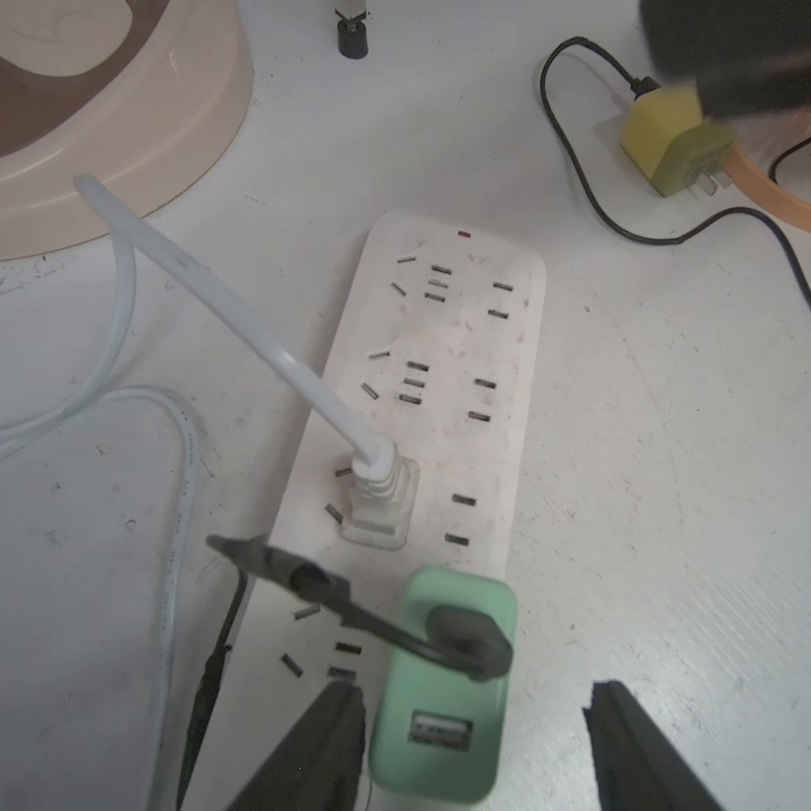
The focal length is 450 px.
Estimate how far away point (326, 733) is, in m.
0.076
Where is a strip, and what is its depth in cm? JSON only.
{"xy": [440, 392], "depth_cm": 17.8}
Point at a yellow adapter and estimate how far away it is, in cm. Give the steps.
Pixel: (672, 142)
Edge pixels: (641, 96), (706, 175)
Span in the image = sqrt((706 - 641)^2 + (175 - 96)^2) = 102 px
Actual span ≈ 5.4 cm
Depth = focal length * actual span / span in the image = 450 * 5.4 / 102 = 23.8 cm
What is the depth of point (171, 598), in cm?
15.6
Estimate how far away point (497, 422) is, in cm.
17.8
